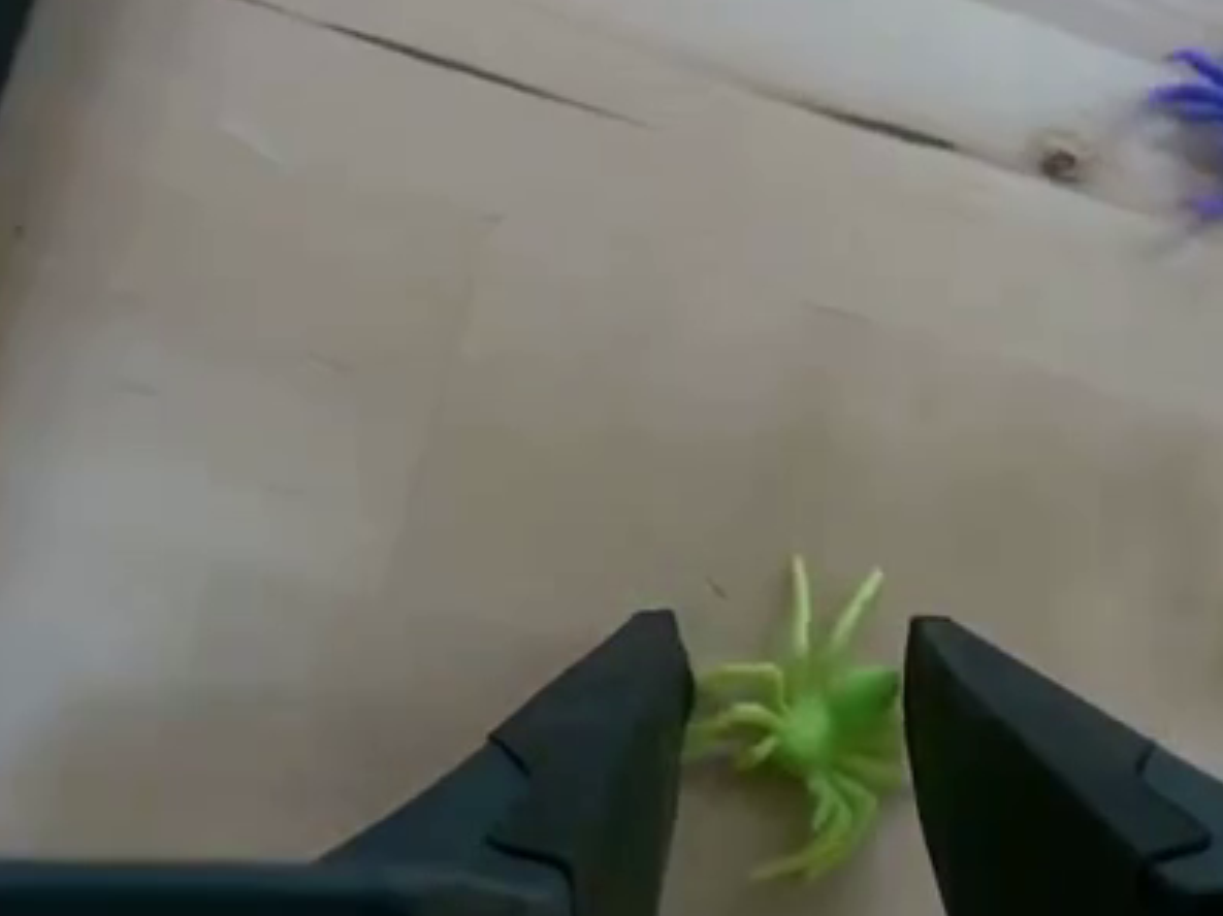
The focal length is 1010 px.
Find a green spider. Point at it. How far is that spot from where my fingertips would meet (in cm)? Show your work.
Where the fingertips would meet: at (802, 669), depth ~ 11.0 cm
Green spider: at (803, 728), depth ~ 10.4 cm
Ahead = object depth - fingertip depth = 10.4 - 11.0 = -0.6 cm
Right of the fingertips ~ 0.0 cm
Down from the fingertips ~ 0.5 cm
Straight-line distance = sqrt(ahead**2 + right**2 + down**2) = sqrt((-0.6)**2 + 0.0**2 + 0.5**2) = 0.8 cm
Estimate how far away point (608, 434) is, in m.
0.10
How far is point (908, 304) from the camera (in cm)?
11.1
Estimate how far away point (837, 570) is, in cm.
10.8
